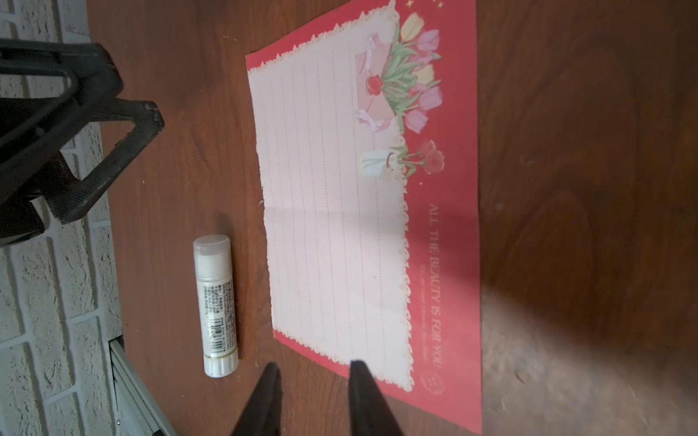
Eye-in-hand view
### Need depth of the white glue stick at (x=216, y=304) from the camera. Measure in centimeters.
20.6 centimeters.

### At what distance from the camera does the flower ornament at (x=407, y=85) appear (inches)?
4.8 inches.

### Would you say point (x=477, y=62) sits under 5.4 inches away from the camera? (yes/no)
Yes.

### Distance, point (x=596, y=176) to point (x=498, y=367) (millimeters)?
71 millimeters.

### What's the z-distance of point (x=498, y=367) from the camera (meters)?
0.121 meters.

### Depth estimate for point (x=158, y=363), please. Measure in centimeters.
35.9 centimeters.

